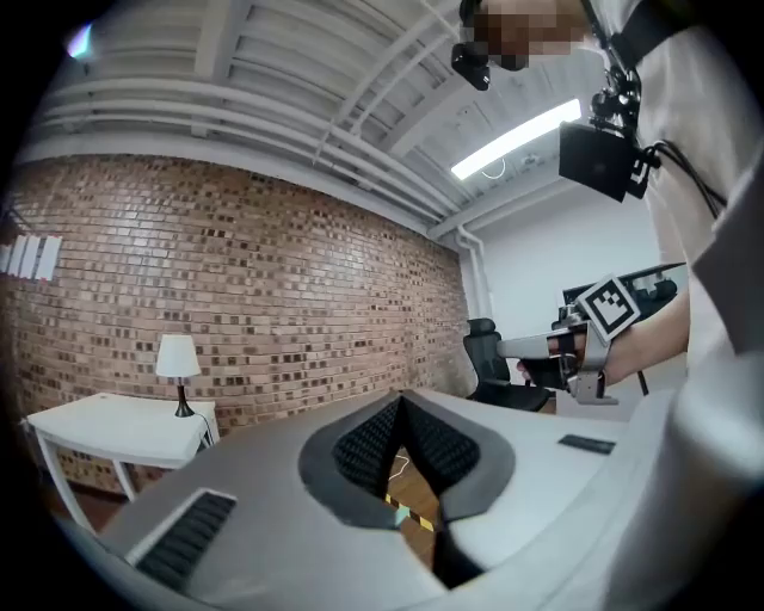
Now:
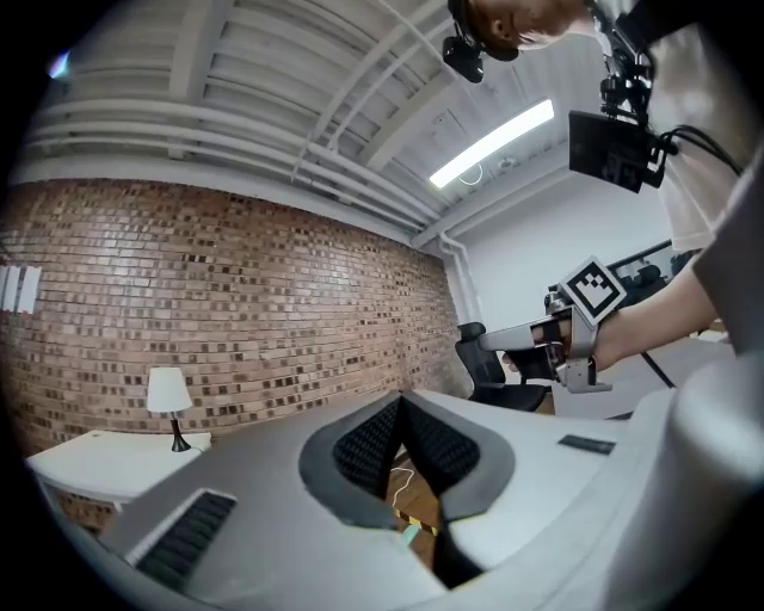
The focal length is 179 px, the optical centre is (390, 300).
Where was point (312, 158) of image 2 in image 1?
[334, 142]
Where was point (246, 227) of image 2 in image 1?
[266, 206]
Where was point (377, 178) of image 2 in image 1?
[399, 166]
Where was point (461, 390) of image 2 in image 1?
[464, 385]
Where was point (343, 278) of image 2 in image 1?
[357, 263]
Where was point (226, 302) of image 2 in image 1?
[242, 277]
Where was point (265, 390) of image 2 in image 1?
[273, 365]
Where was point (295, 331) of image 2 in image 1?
[307, 309]
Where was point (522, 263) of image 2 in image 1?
[538, 263]
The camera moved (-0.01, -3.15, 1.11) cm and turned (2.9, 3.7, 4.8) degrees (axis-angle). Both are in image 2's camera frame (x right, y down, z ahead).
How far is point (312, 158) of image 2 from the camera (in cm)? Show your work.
Match in image 1: (334, 142)
Lens distortion: too large to triangulate
Depth ~ 116.3 cm
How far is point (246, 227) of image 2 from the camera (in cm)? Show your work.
Match in image 1: (266, 206)
Lens distortion: too large to triangulate
Depth ~ 101.5 cm
